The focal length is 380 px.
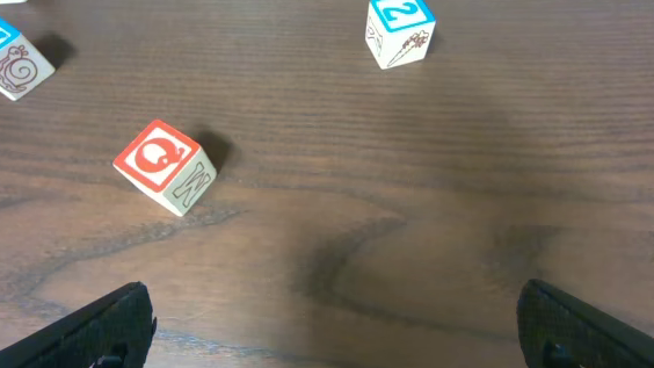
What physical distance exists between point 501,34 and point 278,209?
0.18 metres

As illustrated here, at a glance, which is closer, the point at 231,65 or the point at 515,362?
the point at 515,362

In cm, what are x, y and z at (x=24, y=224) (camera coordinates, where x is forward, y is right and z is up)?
(19.1, -15.3, -2.1)

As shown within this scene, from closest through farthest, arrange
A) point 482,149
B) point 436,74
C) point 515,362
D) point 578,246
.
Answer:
point 515,362 < point 578,246 < point 482,149 < point 436,74

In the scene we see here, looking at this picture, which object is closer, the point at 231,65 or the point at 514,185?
the point at 514,185

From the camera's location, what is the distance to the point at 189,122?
0.706 feet

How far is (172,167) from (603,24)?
0.28 meters

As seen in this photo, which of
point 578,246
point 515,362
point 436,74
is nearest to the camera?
point 515,362

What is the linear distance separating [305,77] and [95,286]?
15.7 centimetres

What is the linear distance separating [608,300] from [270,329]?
0.513 feet

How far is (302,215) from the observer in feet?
0.63

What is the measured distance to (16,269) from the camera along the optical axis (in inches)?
7.16

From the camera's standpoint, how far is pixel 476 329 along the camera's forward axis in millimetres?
170

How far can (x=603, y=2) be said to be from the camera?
0.827 ft

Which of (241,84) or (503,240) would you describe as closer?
(503,240)

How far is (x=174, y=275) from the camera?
0.18 metres

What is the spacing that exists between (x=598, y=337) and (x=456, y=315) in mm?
112

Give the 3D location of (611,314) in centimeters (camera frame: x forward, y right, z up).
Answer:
(17.1, 13.0, -5.9)

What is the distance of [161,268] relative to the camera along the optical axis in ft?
0.60

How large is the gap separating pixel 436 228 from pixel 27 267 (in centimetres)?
20.1

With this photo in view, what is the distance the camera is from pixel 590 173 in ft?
0.66

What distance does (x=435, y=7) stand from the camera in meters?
0.25

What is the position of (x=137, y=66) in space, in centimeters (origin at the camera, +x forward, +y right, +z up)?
(23.2, -11.8, 7.3)
